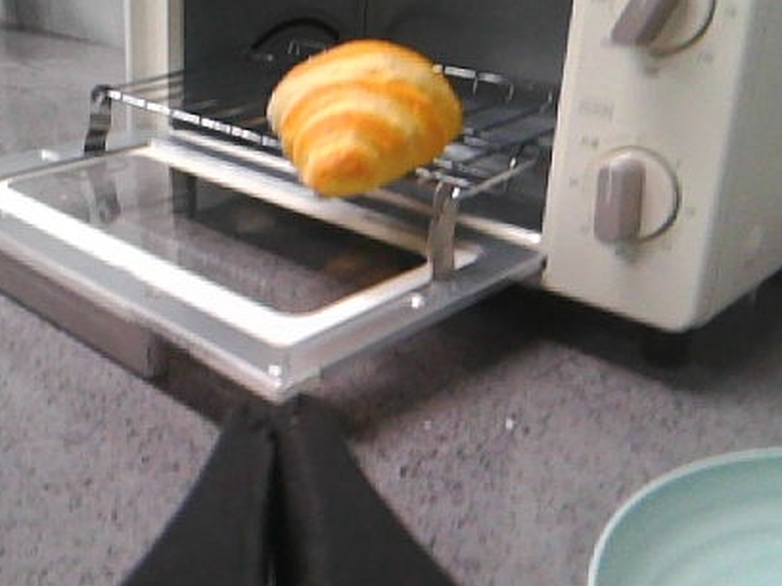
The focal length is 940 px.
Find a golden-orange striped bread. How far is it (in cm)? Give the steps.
Location: (365, 112)
Endpoints: (284, 152), (440, 74)
Span in pixels = sqrt((440 - 284)^2 + (152 - 74)^2) = 174 px
Real span ≈ 7.4 cm
Distance from the camera = focal length * real span / span in pixels = 940 * 7.4 / 174 = 40.0 cm
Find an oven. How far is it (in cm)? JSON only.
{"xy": [650, 25], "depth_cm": 33.9}
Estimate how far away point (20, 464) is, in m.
0.309
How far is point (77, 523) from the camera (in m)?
0.281
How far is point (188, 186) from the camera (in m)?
0.565
